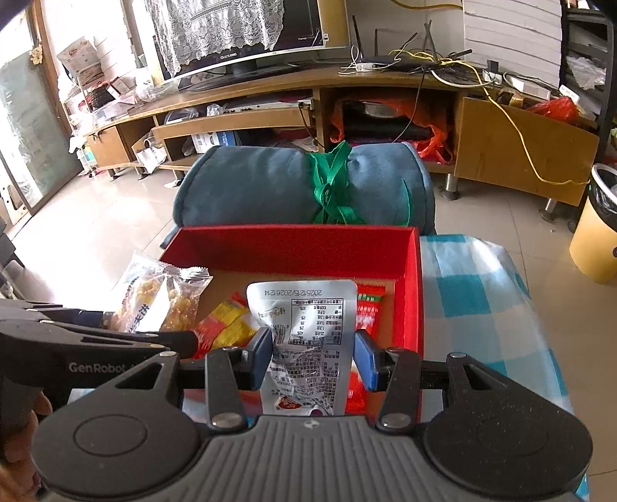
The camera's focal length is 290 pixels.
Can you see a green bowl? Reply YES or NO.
NO
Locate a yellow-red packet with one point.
(224, 328)
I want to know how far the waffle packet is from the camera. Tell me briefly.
I'd say 179 mm.
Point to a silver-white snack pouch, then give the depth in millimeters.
(305, 340), 143 mm
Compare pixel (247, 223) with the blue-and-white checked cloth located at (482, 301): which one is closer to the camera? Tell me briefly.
The blue-and-white checked cloth located at (482, 301) is nearer the lens.
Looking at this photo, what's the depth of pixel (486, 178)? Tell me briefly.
665 mm, roughly.
